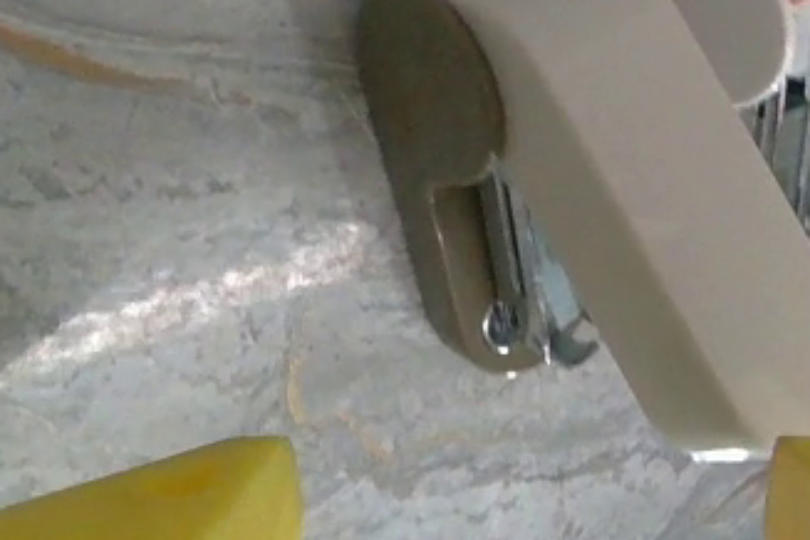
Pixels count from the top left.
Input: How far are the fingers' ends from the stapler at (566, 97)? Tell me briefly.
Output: 1.6 inches away.
